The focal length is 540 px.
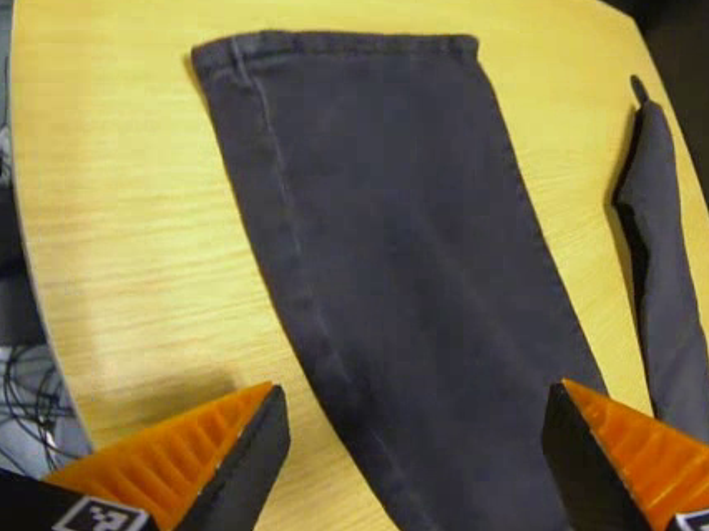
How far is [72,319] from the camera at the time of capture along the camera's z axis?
0.145 m

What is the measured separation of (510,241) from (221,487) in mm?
216

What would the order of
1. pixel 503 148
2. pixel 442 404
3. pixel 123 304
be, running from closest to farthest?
1. pixel 123 304
2. pixel 442 404
3. pixel 503 148

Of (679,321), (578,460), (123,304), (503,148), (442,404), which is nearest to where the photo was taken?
(578,460)

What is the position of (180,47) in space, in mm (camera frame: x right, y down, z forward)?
(-70, -92, 182)

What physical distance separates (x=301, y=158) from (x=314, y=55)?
5.7 cm

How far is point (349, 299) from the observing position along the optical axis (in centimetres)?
20.5

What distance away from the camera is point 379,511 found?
0.192m

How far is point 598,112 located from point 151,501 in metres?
0.450

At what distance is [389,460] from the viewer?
7.65 inches

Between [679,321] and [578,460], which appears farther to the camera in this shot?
[679,321]

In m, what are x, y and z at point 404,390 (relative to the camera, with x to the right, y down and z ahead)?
(0.019, 0.058, 0.209)

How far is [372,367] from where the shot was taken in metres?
0.203

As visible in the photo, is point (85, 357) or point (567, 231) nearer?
point (85, 357)

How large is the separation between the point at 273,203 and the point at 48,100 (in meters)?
0.092

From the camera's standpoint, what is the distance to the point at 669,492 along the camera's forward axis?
81mm

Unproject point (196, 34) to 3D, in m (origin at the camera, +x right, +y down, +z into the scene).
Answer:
(-0.066, -0.101, 0.187)

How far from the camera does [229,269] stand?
181 mm

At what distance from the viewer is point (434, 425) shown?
0.212m

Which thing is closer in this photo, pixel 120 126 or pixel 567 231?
pixel 120 126

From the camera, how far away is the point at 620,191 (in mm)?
386

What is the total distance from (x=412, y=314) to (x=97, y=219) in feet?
0.431

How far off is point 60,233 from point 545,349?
0.236m
